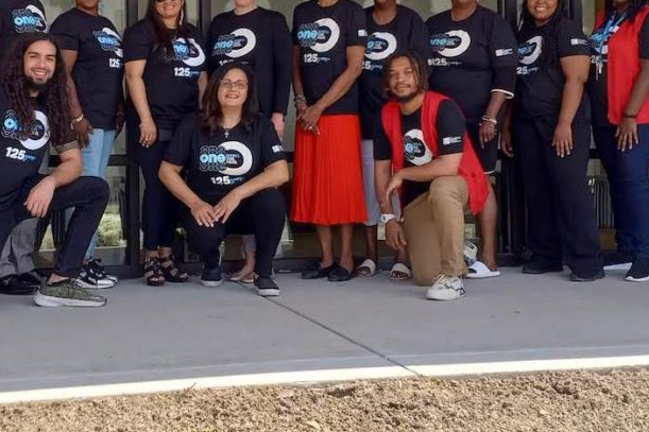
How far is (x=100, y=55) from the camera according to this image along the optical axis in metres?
5.20

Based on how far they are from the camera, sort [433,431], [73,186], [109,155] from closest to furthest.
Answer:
[433,431] → [73,186] → [109,155]

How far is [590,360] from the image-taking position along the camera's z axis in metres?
3.76

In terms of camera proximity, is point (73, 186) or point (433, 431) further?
point (73, 186)

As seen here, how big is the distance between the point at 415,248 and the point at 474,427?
2239 millimetres

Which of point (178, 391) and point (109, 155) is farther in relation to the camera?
point (109, 155)

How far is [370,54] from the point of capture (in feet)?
18.4

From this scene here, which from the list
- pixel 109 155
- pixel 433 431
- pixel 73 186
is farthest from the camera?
pixel 109 155

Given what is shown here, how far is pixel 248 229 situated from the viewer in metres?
5.26

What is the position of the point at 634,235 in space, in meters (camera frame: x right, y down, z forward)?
(1.64, 0.09, 5.73)

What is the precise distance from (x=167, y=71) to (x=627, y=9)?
2.52m

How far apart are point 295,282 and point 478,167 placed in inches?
44.4

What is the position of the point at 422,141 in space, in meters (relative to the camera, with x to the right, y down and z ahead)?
(0.48, -0.37, 5.20)

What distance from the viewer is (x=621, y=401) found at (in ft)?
11.1

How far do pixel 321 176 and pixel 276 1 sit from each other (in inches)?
49.5

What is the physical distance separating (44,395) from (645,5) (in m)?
3.97

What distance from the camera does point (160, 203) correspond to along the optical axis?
5315 mm

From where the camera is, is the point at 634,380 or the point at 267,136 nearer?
the point at 634,380

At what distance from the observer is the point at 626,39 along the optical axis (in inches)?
225

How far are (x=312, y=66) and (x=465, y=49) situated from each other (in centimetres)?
83

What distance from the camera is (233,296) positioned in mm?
5055

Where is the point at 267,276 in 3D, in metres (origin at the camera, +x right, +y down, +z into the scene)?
(-0.29, 0.30, 5.15)

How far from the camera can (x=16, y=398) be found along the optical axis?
10.3 feet
